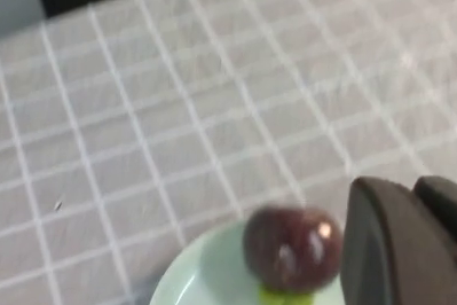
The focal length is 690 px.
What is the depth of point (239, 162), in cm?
54.5
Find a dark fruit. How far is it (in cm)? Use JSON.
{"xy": [293, 244], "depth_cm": 43.7}
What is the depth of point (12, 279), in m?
0.494
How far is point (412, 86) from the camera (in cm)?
58.2
